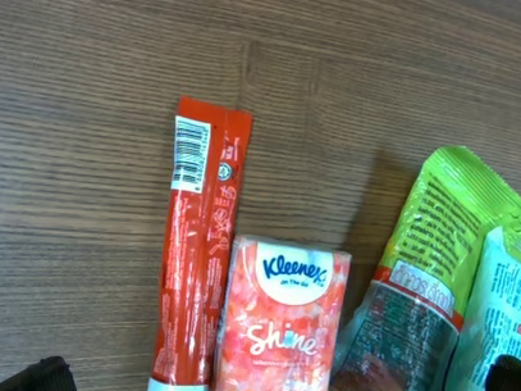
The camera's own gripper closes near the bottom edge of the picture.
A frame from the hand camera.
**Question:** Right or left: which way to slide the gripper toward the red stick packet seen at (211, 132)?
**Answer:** My answer: left.

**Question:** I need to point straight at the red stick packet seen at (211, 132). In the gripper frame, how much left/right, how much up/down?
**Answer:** It's 3.2 centimeters to the left and 3.0 centimeters up in the gripper's frame.

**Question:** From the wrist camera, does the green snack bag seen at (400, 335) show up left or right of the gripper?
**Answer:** Right!

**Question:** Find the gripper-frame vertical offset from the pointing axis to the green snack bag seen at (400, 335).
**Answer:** The up/down offset of the green snack bag seen at (400, 335) from the tool axis, in the gripper's own frame, is 6.5 centimeters down.

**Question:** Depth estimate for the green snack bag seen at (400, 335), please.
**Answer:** 20.7 centimeters from the camera.

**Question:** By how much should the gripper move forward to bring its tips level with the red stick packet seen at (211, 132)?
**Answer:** Roughly 11.7 centimeters ahead of the tips.

